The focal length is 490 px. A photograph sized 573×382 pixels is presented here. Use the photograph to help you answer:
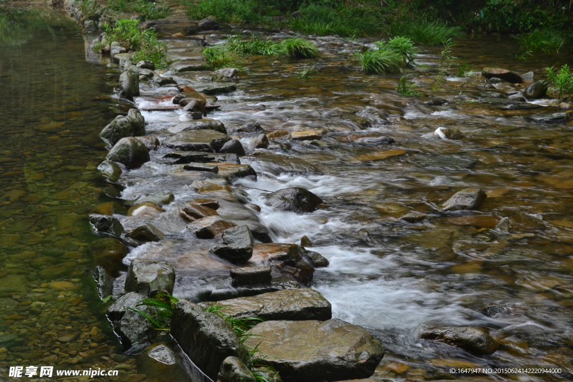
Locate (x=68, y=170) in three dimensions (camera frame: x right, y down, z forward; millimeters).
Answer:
(-2217, -211, 5031)

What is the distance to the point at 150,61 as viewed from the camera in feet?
35.1

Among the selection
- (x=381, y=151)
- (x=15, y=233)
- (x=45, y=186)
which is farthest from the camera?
(x=381, y=151)

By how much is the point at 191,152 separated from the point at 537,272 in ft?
12.3

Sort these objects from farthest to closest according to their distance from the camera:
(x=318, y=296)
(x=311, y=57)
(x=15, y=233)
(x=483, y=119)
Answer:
1. (x=311, y=57)
2. (x=483, y=119)
3. (x=15, y=233)
4. (x=318, y=296)

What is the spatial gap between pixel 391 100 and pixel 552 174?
3.52 meters

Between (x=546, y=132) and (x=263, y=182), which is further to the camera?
(x=546, y=132)

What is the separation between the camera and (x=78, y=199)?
4328 millimetres

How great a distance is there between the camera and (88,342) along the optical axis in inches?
99.2

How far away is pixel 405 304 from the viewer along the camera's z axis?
10.5 ft

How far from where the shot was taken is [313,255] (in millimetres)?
3672

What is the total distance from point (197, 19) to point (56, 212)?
14.8m

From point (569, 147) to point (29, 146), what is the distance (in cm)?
641

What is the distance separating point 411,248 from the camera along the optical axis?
391 cm

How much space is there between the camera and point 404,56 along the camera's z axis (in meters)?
11.0

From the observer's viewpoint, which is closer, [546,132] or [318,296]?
[318,296]

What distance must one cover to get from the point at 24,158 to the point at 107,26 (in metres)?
9.34

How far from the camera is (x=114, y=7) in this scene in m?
19.0

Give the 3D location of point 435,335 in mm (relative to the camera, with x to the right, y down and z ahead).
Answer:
(839, 815, 2793)

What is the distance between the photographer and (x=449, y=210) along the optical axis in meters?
4.54

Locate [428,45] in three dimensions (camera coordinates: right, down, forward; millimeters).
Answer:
(3987, -4105, 13898)

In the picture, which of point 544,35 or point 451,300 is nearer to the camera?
point 451,300

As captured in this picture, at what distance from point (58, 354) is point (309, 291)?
55.2 inches
